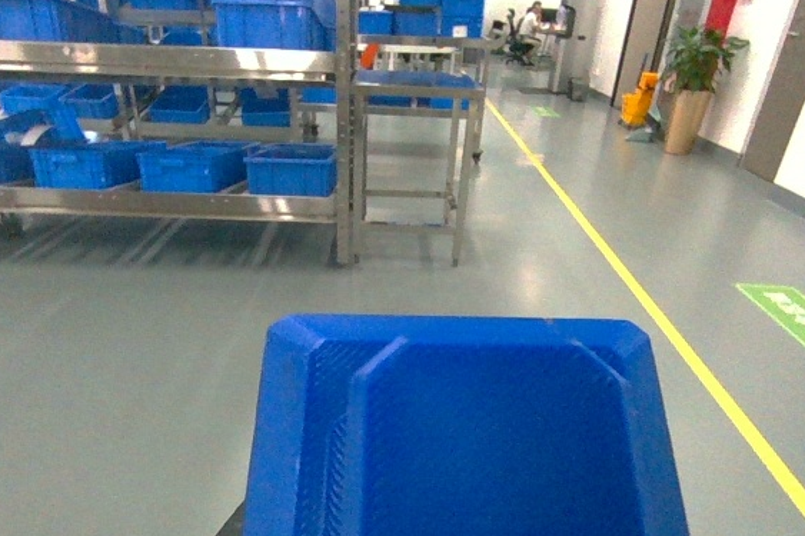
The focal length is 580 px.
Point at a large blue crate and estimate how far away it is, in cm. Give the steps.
Position in the image: (278, 162)
Edge pixels: (247, 168), (334, 171)
Span in the image = sqrt((334 - 247)^2 + (171 - 168)^2) = 87 px
Real span ≈ 35.7 cm
Depth = focal length * real span / span in the image = 580 * 35.7 / 87 = 238.0 cm
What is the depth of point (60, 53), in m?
2.109
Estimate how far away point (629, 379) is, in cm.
6.5
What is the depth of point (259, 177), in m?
2.390
